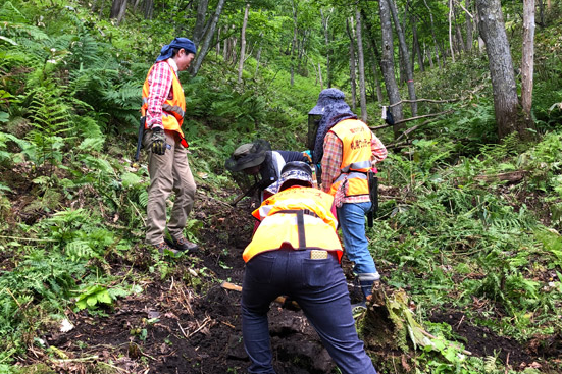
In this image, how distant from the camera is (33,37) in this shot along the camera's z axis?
285 inches

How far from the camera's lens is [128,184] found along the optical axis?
18.5 ft

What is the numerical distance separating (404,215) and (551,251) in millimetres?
2209

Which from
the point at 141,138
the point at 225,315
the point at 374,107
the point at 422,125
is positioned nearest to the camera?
the point at 225,315

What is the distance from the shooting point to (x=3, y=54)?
5.81m

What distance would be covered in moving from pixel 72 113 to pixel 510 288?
7.05 metres

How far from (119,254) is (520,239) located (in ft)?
17.0

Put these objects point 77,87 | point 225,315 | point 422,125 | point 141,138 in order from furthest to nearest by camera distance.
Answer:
point 422,125 > point 77,87 > point 141,138 > point 225,315

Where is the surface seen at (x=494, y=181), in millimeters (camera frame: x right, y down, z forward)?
(3753, -89, 6953)

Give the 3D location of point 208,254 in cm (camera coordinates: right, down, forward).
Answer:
(-101, 94, 554)

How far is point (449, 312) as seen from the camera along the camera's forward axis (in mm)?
4356

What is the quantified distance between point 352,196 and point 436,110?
9827mm

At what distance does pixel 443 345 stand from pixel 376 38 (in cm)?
2179

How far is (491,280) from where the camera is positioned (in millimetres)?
4508

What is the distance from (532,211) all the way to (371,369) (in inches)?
190

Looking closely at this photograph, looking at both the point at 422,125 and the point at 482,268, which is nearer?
the point at 482,268

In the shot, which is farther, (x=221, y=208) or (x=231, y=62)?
(x=231, y=62)

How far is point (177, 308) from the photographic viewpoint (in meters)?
4.05

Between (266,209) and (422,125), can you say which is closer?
(266,209)

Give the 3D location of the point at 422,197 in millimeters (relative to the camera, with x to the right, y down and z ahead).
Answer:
(2512, 182, 7001)

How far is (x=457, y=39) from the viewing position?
1219 inches

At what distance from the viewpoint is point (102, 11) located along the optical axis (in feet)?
55.6

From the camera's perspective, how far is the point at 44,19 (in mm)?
8202
